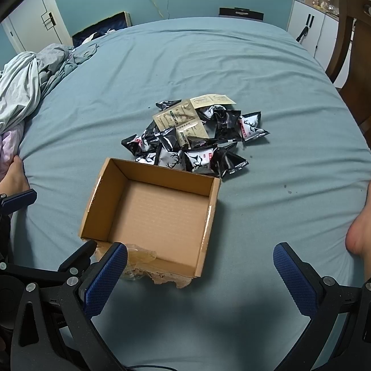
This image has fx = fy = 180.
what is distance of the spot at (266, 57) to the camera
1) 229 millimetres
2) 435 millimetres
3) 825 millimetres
2
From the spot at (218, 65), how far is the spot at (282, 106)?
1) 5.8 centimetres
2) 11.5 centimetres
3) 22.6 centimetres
3
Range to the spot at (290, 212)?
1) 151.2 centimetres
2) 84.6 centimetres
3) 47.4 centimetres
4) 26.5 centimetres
4
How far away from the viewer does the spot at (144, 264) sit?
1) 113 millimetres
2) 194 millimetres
2
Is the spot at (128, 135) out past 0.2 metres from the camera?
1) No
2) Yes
2
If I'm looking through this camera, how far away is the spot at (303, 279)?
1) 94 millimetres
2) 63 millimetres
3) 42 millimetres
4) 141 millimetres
2
